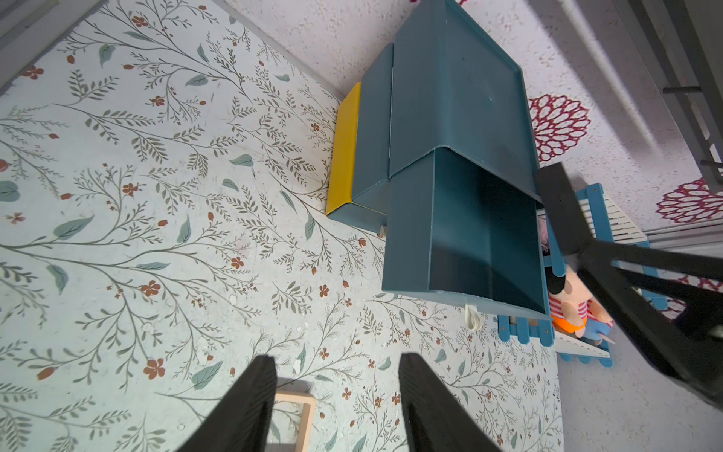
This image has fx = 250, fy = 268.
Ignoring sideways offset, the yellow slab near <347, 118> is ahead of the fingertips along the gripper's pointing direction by 15 inches.
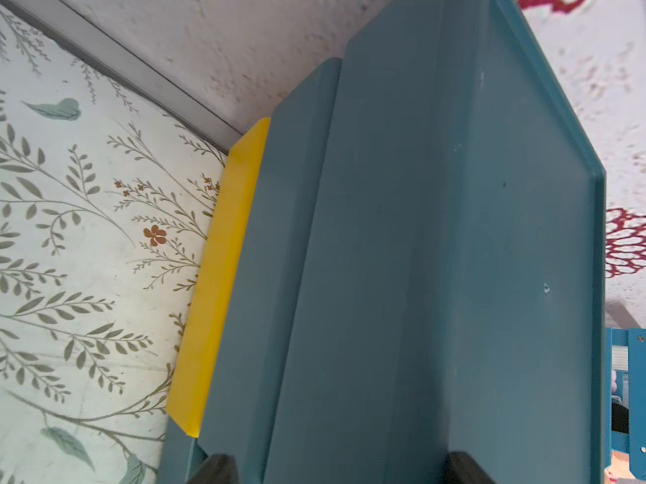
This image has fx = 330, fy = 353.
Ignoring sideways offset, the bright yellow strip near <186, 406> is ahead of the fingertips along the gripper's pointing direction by 4 inches.
